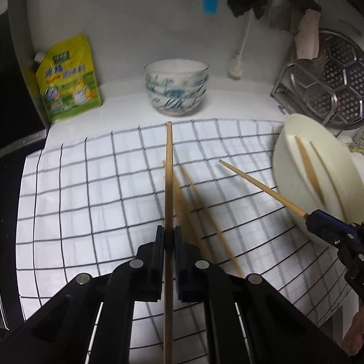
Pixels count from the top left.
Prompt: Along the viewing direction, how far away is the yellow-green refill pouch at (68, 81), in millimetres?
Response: About 246 mm from the camera.

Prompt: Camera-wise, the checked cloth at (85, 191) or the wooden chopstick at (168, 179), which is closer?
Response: Closer: the wooden chopstick

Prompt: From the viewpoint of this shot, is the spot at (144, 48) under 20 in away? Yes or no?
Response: Yes.

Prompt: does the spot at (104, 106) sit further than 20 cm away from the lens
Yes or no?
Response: Yes.

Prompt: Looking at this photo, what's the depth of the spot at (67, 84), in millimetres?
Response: It's about 248 mm away.

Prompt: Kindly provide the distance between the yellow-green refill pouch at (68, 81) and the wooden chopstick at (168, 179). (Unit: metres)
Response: roughly 0.313 m

